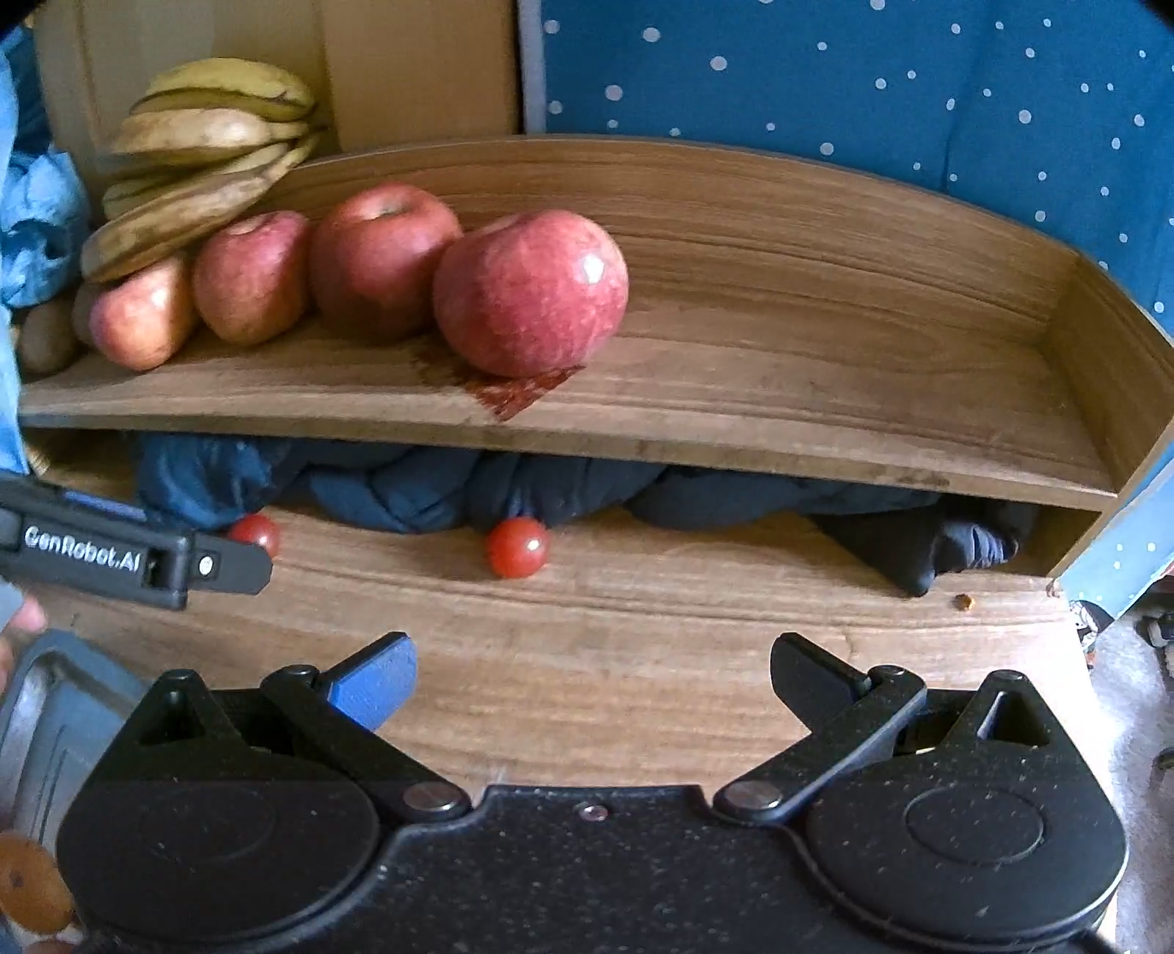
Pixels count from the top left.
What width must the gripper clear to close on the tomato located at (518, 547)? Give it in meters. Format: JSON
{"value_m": 0.025}

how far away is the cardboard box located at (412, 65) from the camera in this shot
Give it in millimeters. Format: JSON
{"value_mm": 176}

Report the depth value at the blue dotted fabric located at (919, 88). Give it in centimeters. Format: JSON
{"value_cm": 15.3}

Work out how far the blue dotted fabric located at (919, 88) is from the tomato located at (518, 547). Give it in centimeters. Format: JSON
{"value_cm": 26.6}

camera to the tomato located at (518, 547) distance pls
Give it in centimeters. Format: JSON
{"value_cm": 21.1}

